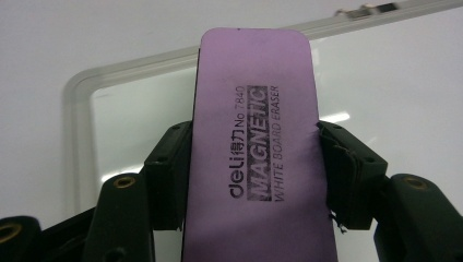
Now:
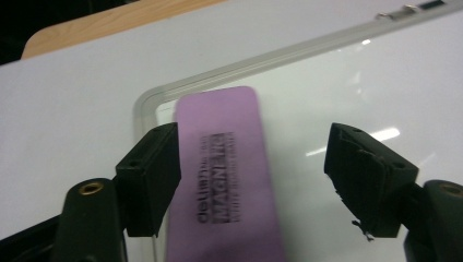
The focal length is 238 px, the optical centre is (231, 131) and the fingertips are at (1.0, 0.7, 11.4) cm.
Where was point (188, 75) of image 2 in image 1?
[133, 57]
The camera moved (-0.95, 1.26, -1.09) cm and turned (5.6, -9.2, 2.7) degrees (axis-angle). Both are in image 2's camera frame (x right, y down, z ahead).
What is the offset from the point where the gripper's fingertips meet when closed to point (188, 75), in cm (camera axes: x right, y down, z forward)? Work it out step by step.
Same point in image 1: (133, 57)
Lens distortion: small
Corrected for the turn = (133, 57) rotated by (-5.6, 9.2, -2.7) degrees = (174, 88)
Parallax in x = 174 - 188 = -14 px
Pixels from centre = 174 - 231 = -57 px
Depth = (focal length * move right - pixels from centre * move ahead) / parallax = (238 * (-0.95) - (-57) * (-1.09)) / (-14) = (-226.1 - 62.13) / (-14) = -288.23 / (-14) = 20.6 cm
Right of the camera = (x - centre x) * depth / focal length = (188 - 231) * 20.6 / 238 = -3.7 cm
Down from the camera = (y - centre y) * depth / focal length = (75 - 131) * 20.6 / 238 = -4.8 cm
Offset = (right, down, depth) - fingertips = (-3.7, -4.8, 20.6) - (1.0, 0.7, 11.4) = (-4.7, -5.5, 9.2) cm
Is that point where the fingertips would close? no
